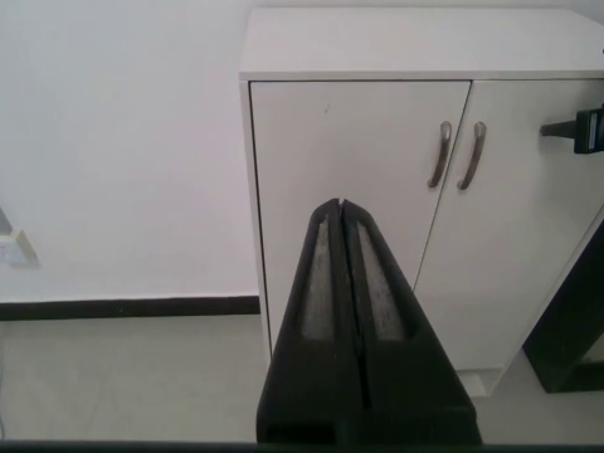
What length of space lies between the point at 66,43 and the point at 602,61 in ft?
2.62

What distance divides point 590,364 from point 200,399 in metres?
0.96

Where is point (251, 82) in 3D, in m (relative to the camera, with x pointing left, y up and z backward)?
(0.056, 0.158, -0.457)

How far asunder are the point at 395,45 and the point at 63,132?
650 millimetres

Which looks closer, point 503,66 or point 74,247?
point 503,66

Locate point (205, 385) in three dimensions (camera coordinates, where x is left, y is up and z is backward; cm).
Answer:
(24.2, -40.1, -103.8)

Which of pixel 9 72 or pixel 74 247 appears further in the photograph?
pixel 74 247

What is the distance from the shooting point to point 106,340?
3.674 ft

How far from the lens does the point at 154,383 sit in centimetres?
104.2

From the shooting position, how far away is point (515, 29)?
60.1cm

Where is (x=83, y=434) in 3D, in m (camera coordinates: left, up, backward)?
(0.482, -0.460, -0.909)

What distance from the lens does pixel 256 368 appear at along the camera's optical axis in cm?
107.0

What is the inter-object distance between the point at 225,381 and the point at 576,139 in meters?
0.92

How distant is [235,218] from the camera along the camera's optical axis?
3.163 feet

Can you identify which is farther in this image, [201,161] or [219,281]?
[219,281]

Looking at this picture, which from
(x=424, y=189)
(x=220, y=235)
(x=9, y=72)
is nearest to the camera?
(x=424, y=189)

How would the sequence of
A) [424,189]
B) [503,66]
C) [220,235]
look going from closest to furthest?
[503,66] → [424,189] → [220,235]

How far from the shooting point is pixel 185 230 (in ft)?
3.23

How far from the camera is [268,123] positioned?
0.49 meters

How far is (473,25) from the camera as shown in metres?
0.61

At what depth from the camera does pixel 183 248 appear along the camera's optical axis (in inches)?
40.17

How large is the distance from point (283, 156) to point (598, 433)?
3.486ft

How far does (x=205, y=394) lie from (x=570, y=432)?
35.36 inches
